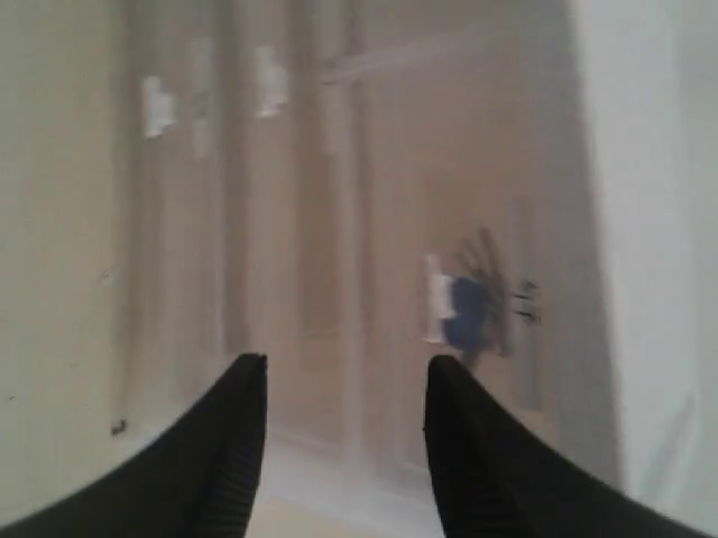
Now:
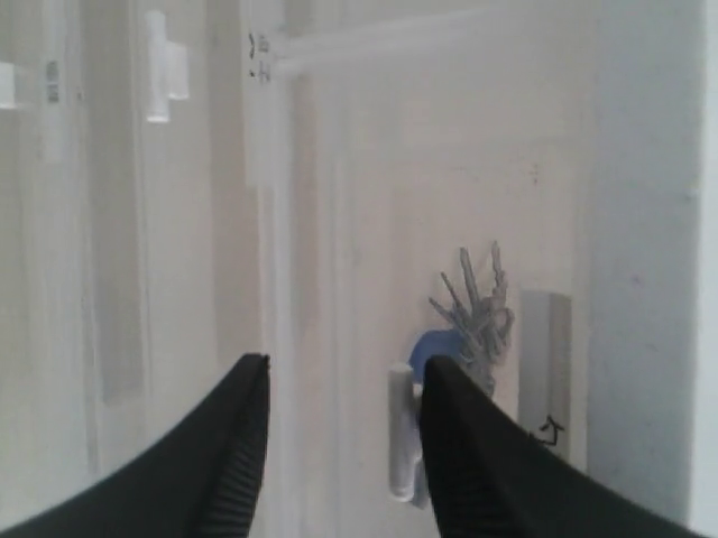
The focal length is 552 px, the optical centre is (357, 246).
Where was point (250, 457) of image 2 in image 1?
on the gripper
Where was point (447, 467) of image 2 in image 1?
on the gripper
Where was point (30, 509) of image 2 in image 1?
[143, 427]
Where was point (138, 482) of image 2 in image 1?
on the gripper
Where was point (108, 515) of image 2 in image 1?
on the gripper
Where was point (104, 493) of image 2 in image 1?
on the gripper
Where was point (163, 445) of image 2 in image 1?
on the gripper
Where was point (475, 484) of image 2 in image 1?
on the gripper
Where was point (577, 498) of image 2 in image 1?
on the gripper
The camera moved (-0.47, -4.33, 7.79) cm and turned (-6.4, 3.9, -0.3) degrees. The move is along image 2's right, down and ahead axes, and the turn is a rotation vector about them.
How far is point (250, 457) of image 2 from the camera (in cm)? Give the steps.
Same point in image 1: it moves with the camera, so can't triangulate
Estimated depth ≈ 9.4 cm
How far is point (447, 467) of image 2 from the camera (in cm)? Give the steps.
Same point in image 1: it moves with the camera, so can't triangulate
Estimated depth ≈ 9.9 cm
